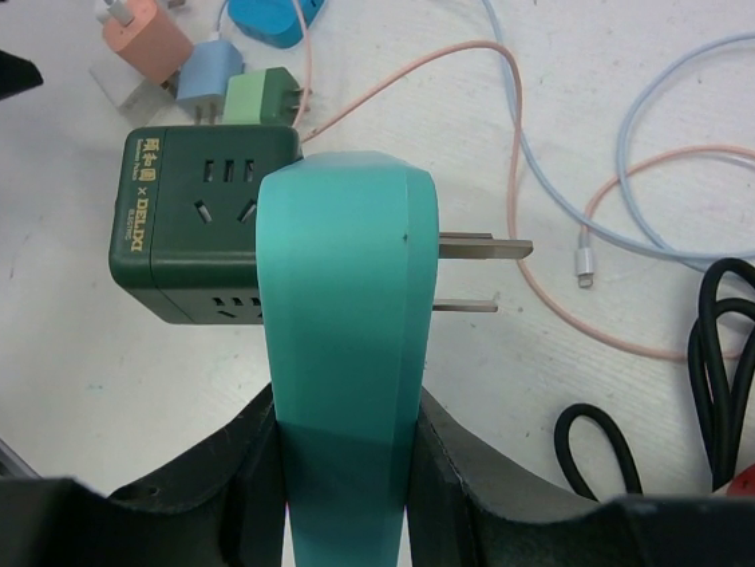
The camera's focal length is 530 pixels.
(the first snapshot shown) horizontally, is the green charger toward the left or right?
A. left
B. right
A
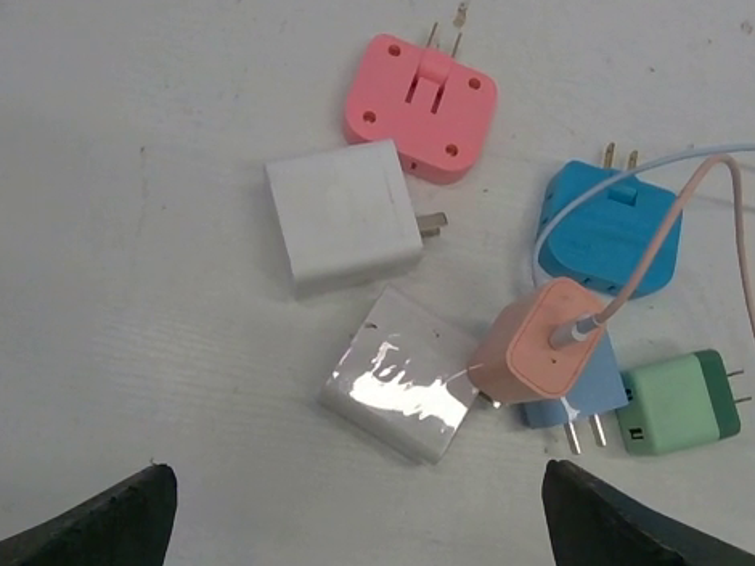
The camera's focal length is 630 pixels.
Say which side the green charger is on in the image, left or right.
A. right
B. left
A
